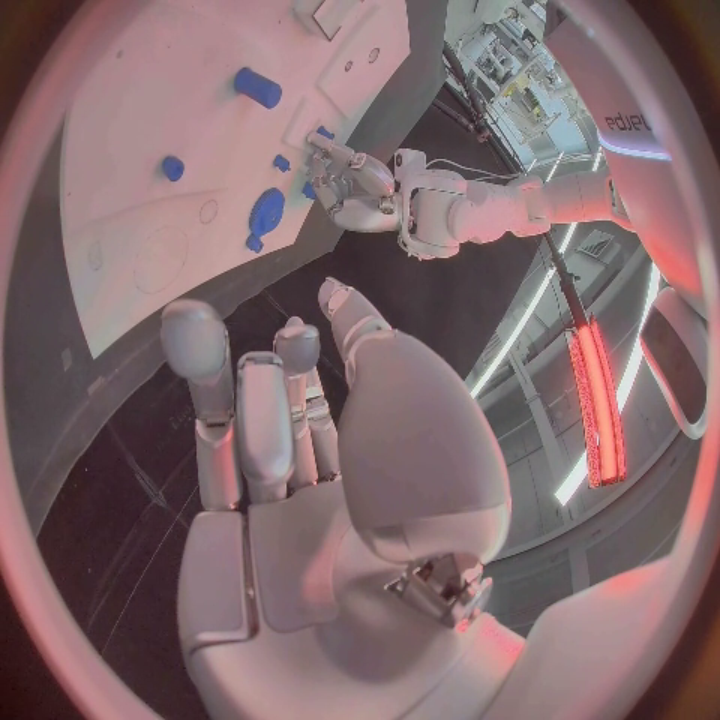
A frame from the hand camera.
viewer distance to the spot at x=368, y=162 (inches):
7.7
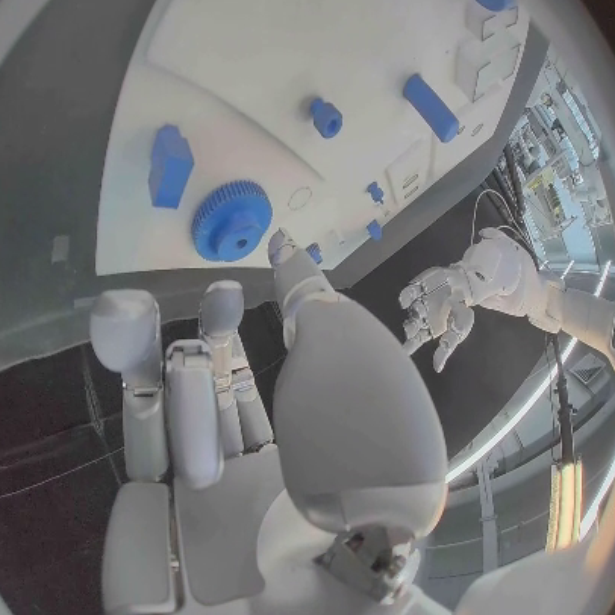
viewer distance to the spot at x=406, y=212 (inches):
14.9
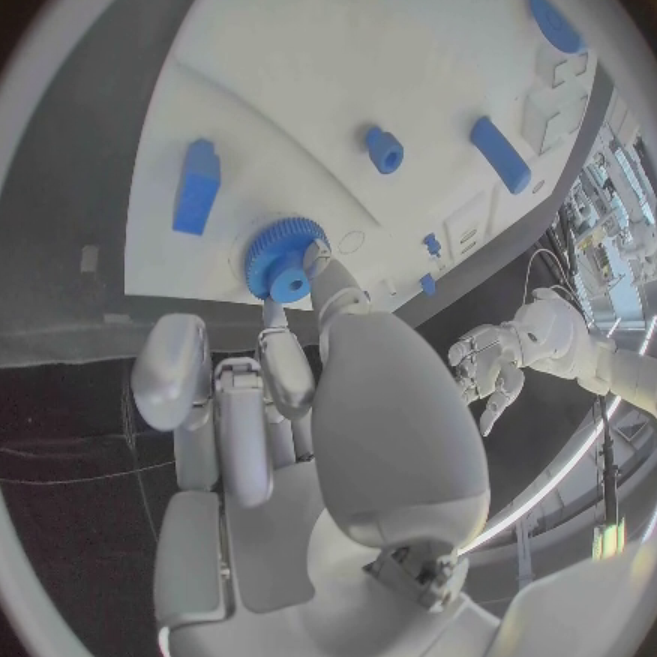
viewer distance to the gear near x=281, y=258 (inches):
4.5
